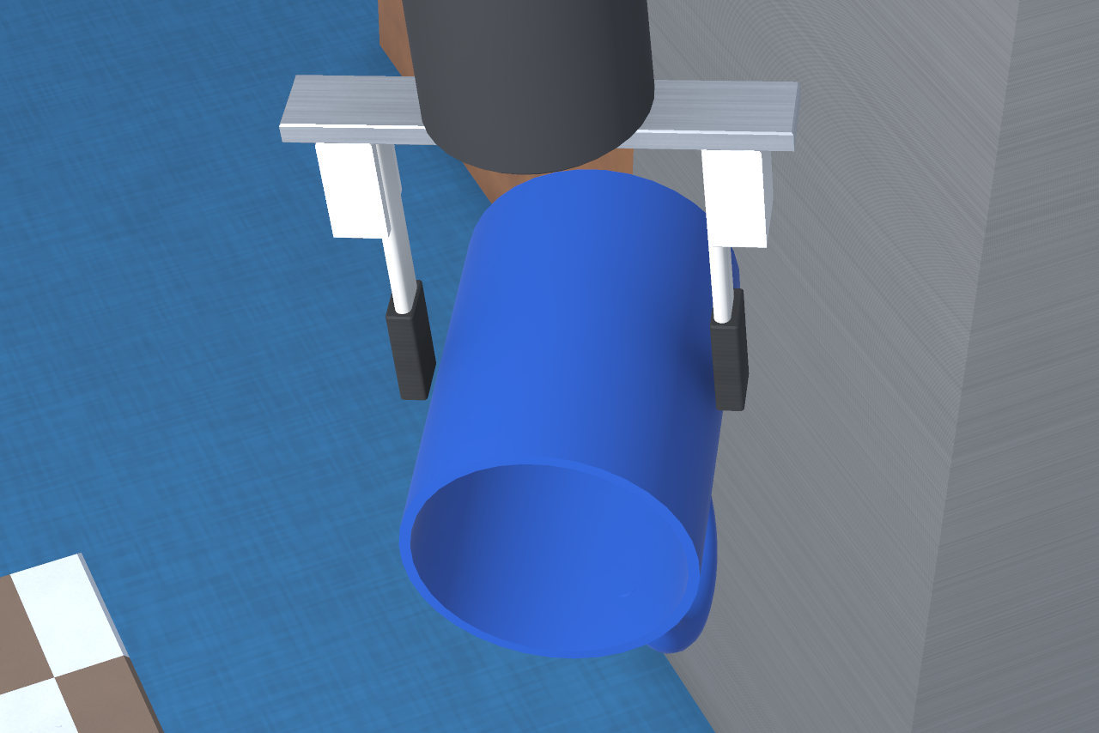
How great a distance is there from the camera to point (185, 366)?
2.20m

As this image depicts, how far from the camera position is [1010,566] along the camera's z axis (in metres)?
1.54

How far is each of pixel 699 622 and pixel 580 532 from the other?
0.137 ft

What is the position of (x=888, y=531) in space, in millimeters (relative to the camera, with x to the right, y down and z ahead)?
(191, 93, 1553)

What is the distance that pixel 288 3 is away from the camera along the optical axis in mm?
2572

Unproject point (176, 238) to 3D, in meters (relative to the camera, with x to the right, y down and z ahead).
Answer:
(-0.314, -0.108, 2.315)

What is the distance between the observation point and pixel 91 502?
2.08 metres

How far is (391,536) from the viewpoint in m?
2.06

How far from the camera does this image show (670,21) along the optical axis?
5.375ft

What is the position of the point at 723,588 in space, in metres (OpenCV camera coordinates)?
(0.115, 0.147, 1.820)

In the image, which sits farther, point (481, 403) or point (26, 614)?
point (26, 614)

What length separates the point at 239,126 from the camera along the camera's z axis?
243.0 cm

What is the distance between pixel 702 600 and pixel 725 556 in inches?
40.61

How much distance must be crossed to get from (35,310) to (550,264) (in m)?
1.57

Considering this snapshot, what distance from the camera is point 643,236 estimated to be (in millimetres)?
743

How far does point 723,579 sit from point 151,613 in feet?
1.46

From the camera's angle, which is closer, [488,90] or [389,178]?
[488,90]

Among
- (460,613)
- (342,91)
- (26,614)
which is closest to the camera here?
(342,91)

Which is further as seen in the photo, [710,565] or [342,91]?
[710,565]

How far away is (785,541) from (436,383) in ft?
3.22

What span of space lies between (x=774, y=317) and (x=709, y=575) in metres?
0.84

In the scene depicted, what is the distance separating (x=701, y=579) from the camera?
0.78m

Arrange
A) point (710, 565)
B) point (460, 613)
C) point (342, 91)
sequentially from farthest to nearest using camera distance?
point (710, 565)
point (460, 613)
point (342, 91)
